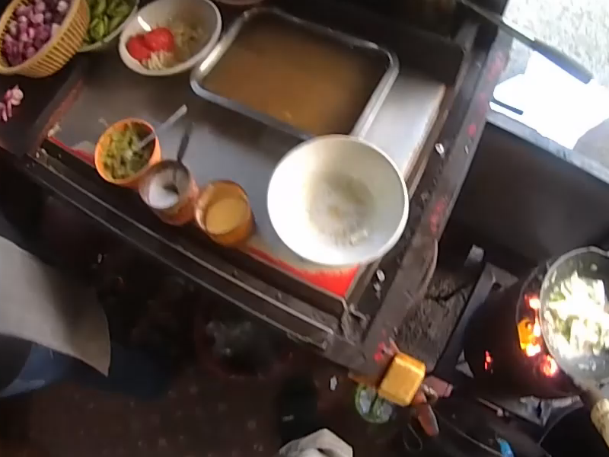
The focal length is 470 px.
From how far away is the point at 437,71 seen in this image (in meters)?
0.604

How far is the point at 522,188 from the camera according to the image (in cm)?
120.8

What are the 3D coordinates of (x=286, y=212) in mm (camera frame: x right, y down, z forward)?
(-21, -19, 538)

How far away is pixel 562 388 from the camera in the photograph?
69.6 centimetres

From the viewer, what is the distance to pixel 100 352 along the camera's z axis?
79.4cm

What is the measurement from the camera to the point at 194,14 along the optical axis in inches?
25.63

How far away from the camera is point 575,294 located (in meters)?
0.724

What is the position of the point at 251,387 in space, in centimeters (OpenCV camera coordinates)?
(-14.4, 43.0, 121.3)

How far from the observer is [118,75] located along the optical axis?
653 mm

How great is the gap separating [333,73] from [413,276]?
0.286 meters

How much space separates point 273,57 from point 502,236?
3.173 feet

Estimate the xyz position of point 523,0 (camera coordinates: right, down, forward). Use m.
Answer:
(0.980, -1.012, 1.751)

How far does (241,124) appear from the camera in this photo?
2.042ft

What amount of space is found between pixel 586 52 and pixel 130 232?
193.8 cm

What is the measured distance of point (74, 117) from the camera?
2.151 feet
